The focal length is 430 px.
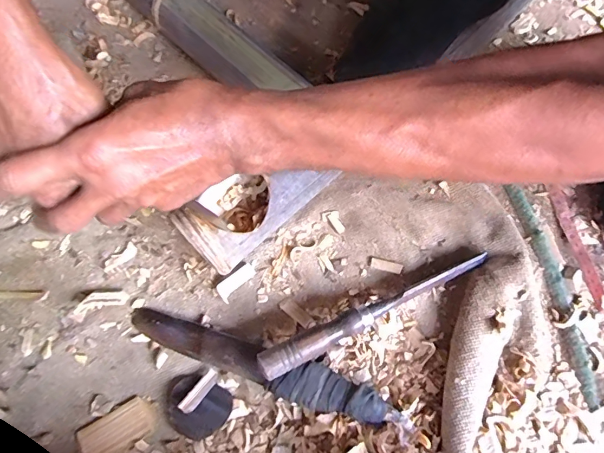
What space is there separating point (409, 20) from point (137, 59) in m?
0.34

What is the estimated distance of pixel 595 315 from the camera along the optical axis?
15.89 inches

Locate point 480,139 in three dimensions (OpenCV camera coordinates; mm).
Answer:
(98, -48, 232)

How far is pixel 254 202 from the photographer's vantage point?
1.485 feet

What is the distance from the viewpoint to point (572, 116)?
0.21m

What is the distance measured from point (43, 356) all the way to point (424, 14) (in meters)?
0.49

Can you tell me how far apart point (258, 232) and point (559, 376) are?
31.0cm

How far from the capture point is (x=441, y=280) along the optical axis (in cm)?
41.1

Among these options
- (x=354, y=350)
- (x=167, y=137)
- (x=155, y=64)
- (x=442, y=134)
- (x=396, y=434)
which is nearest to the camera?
(x=442, y=134)

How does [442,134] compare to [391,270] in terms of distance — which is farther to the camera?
[391,270]

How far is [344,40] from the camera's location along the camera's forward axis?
0.54 metres

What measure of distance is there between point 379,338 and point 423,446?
0.10m

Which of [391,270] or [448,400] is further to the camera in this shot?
[391,270]

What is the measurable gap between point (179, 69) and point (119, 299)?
0.30 metres

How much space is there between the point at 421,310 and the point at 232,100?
266 mm

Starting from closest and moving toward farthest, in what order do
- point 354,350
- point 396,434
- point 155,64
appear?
point 396,434, point 354,350, point 155,64

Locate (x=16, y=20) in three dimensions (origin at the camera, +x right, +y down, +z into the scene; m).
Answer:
(-0.154, -0.111, 0.239)

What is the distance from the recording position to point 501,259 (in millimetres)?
412

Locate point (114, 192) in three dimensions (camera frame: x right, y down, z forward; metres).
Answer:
(-0.118, -0.021, 0.273)

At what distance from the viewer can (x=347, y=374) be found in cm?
39.4

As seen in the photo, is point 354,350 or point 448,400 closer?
point 448,400

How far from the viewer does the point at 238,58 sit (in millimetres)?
467

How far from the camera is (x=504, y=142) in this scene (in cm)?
22.7
